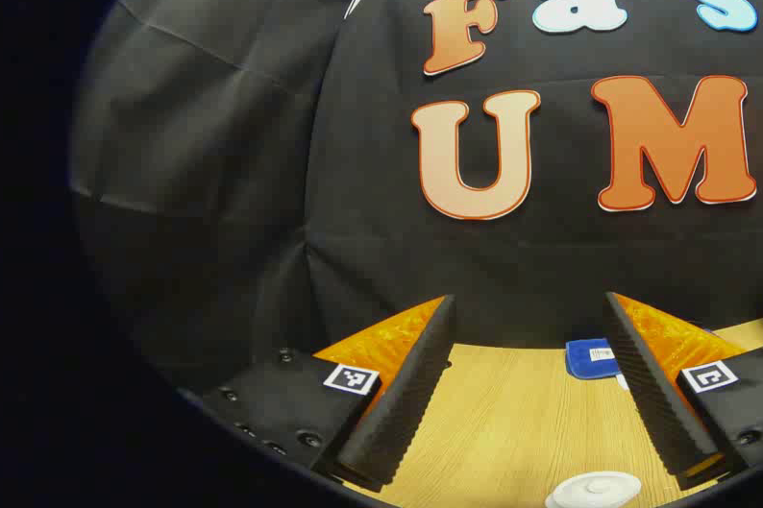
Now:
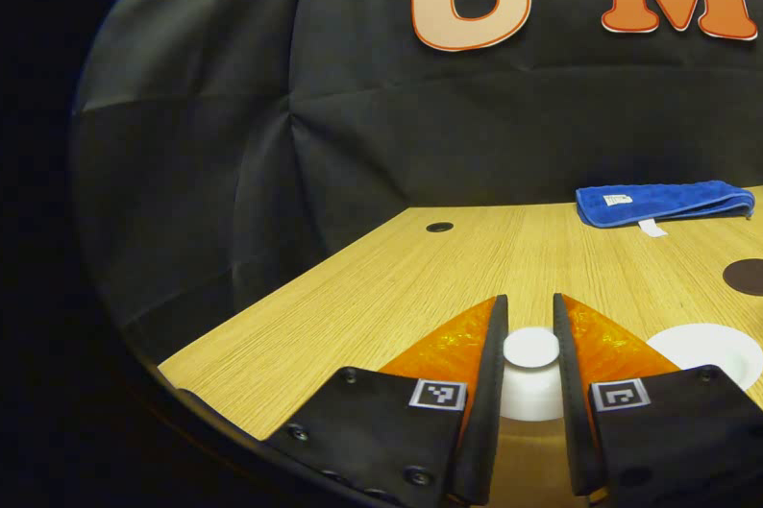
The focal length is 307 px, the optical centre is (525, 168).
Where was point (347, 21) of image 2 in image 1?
[359, 165]
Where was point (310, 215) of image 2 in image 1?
[325, 337]
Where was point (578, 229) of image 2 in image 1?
[560, 379]
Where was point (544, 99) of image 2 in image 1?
[541, 266]
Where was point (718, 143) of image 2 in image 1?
[706, 300]
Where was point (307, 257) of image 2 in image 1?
hidden
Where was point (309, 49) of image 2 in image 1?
[324, 184]
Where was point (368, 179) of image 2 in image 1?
[378, 312]
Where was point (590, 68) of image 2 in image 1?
[585, 240]
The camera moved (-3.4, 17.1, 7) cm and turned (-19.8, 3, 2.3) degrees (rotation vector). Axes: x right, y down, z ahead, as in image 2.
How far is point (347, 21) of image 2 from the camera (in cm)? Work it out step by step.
Same point in image 1: (359, 165)
Lens distortion: too large to triangulate
Estimated depth ≈ 55.4 cm
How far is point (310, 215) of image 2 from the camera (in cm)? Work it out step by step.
Same point in image 1: (325, 337)
Lens distortion: too large to triangulate
Estimated depth ≈ 63.9 cm
